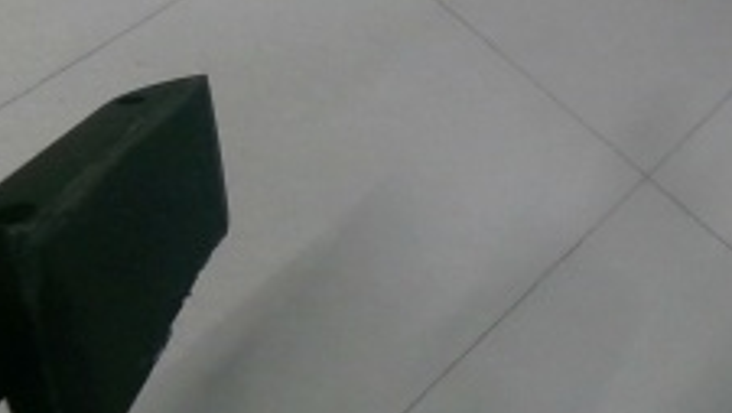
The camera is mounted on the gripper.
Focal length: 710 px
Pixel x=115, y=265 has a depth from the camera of 77 millimetres.
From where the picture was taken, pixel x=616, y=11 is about 142 millimetres away.
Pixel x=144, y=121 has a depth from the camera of 81 millimetres.
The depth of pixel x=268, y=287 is 122 millimetres.
